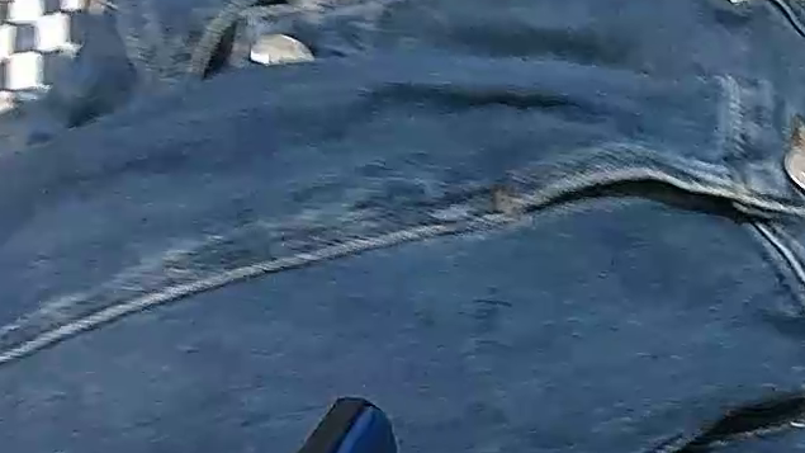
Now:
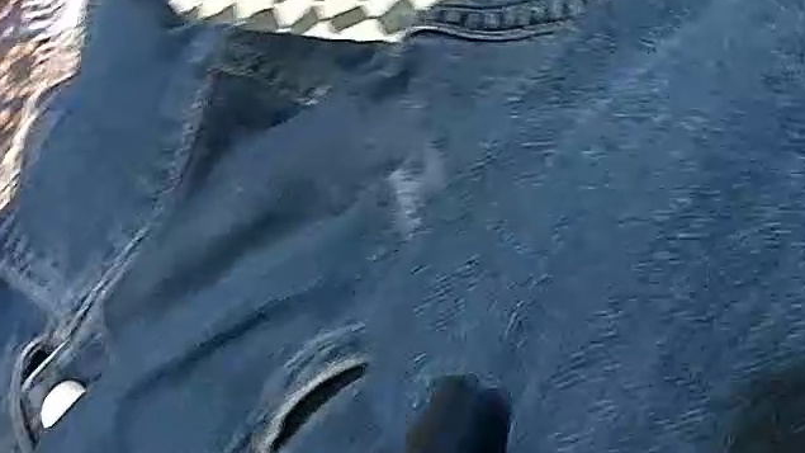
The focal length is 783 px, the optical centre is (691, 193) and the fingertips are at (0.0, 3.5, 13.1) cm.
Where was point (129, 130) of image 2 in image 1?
out of view
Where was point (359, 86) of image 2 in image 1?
[703, 2]
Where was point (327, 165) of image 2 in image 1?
[655, 39]
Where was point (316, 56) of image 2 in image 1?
out of view
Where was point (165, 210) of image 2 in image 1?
out of view
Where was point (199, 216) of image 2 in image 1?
[522, 4]
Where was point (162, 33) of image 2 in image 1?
out of view
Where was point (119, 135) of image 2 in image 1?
out of view
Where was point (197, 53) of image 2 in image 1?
out of view
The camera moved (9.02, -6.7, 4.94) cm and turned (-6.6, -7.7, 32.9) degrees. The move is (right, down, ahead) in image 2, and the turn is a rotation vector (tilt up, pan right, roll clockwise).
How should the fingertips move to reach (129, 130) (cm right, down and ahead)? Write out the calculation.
Same point in image 1: out of view, so can't triangulate
Depth ≈ 20.2 cm
Right of the camera ≈ -17.9 cm
Down from the camera ≈ -2.0 cm
Offset = (right, down, depth) − fingertips = (-17.9, -2.0, 20.2) − (0.0, 3.5, 13.1) = (-17.9, -5.5, 7.1) cm
Between the fingers? no
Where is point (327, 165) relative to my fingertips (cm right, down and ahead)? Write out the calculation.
Same point in image 1: (655, 39)
Lens distortion: too large to triangulate
Depth ≈ 20.6 cm
Right of the camera ≈ -10.4 cm
Down from the camera ≈ -0.8 cm
Offset = (right, down, depth) − fingertips = (-10.4, -0.8, 20.6) − (0.0, 3.5, 13.1) = (-10.4, -4.3, 7.5) cm
Between the fingers? no
